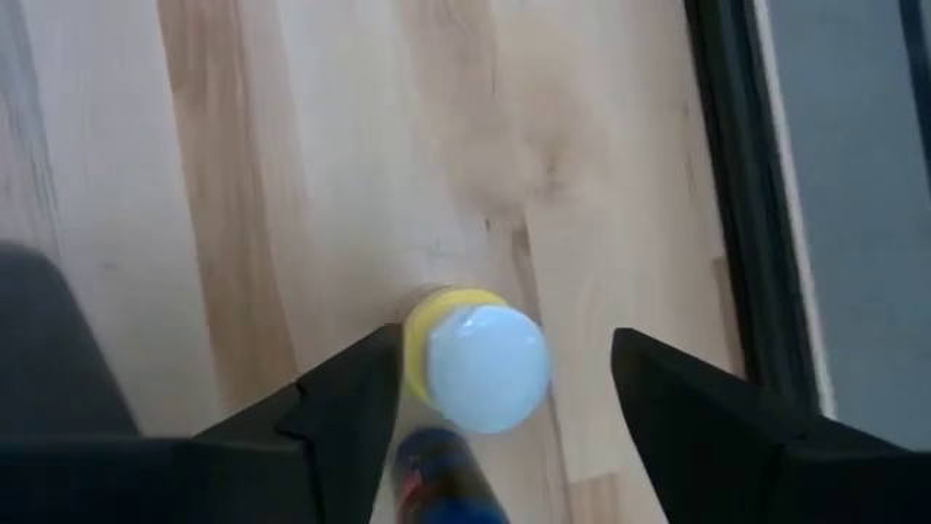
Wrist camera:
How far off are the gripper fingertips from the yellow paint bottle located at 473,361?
The gap is 0.020 meters.

